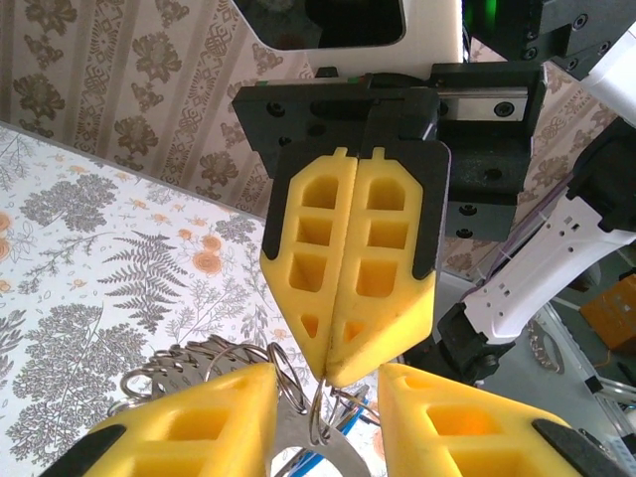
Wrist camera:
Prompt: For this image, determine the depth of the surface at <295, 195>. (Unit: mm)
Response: In camera coordinates, the surface at <295, 195> has a depth of 115 mm.

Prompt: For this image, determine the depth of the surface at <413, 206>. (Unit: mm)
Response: In camera coordinates, the surface at <413, 206> has a depth of 105 mm.

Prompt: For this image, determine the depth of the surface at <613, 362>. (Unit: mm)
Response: In camera coordinates, the surface at <613, 362> has a depth of 3015 mm.

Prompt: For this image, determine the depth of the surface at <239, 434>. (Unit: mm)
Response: In camera coordinates, the surface at <239, 434> has a depth of 62 mm.

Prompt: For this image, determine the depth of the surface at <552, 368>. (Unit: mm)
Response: In camera coordinates, the surface at <552, 368> has a depth of 794 mm.

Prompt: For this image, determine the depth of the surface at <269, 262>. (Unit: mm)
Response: In camera coordinates, the surface at <269, 262> has a depth of 112 mm.

